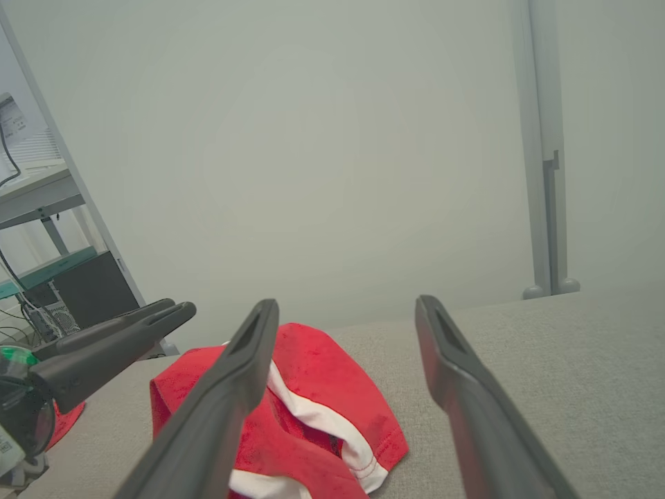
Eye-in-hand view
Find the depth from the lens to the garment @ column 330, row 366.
11.8 inches.

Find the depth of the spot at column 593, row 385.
10.1 inches.

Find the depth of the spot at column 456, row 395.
2.9 inches.

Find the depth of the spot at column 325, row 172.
27.8 inches.

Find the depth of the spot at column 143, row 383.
19.0 inches.

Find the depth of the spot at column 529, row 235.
25.9 inches.

